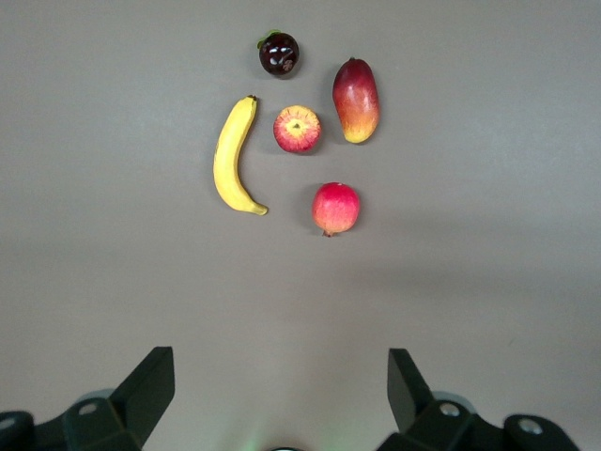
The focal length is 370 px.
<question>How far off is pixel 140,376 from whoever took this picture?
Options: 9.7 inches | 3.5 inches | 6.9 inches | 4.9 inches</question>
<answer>4.9 inches</answer>
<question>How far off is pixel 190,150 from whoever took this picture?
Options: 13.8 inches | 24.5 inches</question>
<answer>24.5 inches</answer>
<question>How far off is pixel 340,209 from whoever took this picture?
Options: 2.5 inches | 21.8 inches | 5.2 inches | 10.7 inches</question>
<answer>21.8 inches</answer>
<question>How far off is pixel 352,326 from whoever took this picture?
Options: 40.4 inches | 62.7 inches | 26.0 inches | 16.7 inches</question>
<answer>26.0 inches</answer>
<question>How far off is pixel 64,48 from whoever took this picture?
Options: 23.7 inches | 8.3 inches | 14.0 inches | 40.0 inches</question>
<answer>23.7 inches</answer>
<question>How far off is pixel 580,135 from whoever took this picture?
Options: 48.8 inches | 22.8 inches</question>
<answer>22.8 inches</answer>
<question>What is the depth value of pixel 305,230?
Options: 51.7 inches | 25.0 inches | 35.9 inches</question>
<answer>25.0 inches</answer>
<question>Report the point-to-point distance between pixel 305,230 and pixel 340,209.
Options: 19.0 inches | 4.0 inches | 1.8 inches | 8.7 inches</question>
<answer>4.0 inches</answer>
